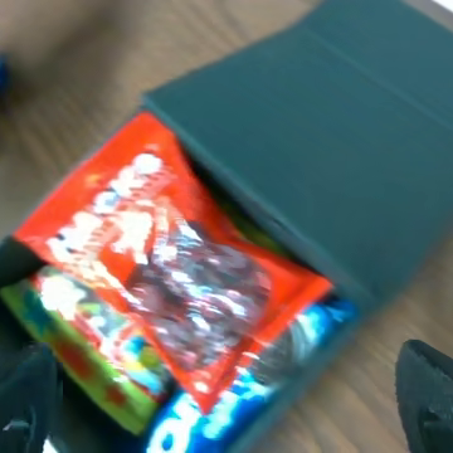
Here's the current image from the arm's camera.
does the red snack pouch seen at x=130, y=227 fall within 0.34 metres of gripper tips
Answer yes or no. yes
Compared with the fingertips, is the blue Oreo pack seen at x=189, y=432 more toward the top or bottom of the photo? bottom
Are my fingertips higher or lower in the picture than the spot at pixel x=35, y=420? higher
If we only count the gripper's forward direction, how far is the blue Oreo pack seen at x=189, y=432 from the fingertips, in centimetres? 10.4 centimetres
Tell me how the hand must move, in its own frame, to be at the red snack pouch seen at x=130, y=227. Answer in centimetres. left 5.6 centimetres, down 3.4 centimetres, forward 15.5 centimetres
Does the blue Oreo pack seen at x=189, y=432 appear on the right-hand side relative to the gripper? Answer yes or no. no
